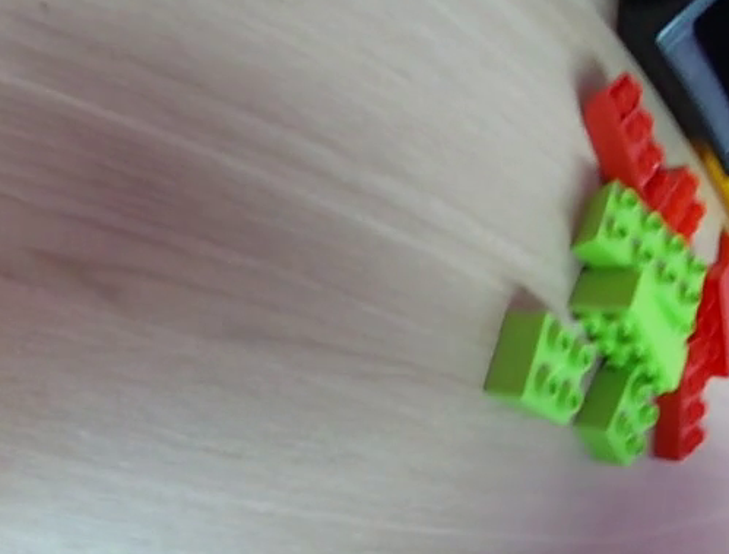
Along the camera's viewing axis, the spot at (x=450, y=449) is 20.2 cm out.
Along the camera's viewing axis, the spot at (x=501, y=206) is 22.0 cm out.
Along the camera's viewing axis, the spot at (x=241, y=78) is 15.8 cm out.
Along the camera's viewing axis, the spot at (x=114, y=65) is 13.7 cm out.
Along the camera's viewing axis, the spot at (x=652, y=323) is 23.2 cm out.
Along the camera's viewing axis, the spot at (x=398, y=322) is 18.9 cm out.
